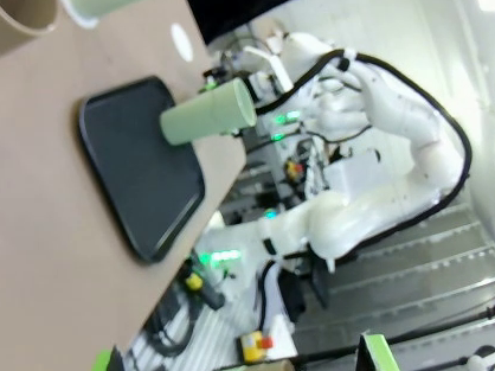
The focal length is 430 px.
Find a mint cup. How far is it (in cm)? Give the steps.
Location: (224, 109)
Opposite edges: (160, 124), (252, 100)
Size in pixels = √((252 − 160)² + (124 − 100)²) = 95 px
True size ≈ 17.5 cm
Depth = focal length × true size ÷ size in pixels = 430 × 17.5 ÷ 95 = 79.2 cm
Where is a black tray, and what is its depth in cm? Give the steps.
Location: (150, 178)
Opposite edges: (114, 89), (175, 237)
Size in pixels = √((175 − 114)² + (237 − 89)²) = 160 px
True size ≈ 26.2 cm
Depth = focal length × true size ÷ size in pixels = 430 × 26.2 ÷ 160 = 70.4 cm
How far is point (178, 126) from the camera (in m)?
0.780
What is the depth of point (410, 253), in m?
4.610
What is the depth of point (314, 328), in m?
4.266
